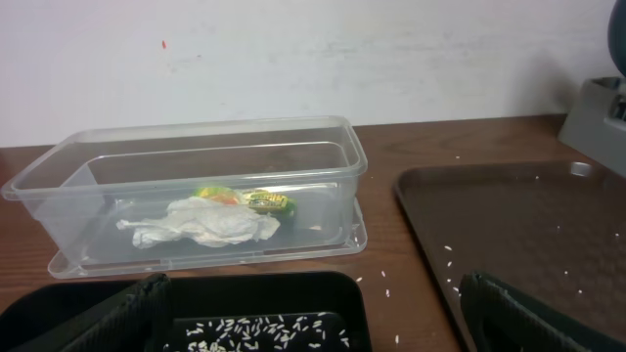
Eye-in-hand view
Query: Quick check: fingertips to the brown tray located at (526, 219), along the approach axis, how far? Report lengths in cm.
Result: about 23.4 cm
Query: From the wrist camera view, is the brown tray located at (526, 219) on the gripper's left side?
Result: no
